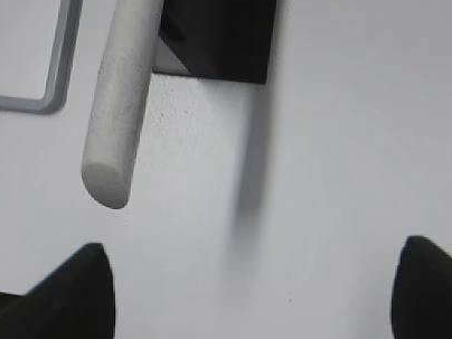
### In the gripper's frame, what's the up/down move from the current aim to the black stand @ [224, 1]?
2.7cm up

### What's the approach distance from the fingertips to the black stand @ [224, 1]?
25.1cm

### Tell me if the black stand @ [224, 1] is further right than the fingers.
No

